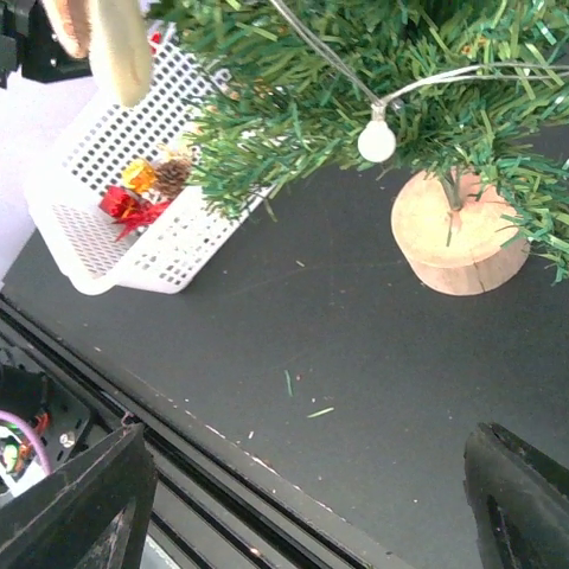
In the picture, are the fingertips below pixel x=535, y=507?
no

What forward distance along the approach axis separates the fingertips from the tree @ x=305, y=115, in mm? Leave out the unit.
162

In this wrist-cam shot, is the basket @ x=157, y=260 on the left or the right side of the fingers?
left

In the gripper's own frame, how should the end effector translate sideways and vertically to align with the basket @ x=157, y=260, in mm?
137 to the left, 94 down

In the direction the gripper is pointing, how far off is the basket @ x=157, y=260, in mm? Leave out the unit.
321

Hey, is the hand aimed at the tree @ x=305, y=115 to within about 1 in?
no

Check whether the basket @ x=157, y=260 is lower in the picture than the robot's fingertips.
no

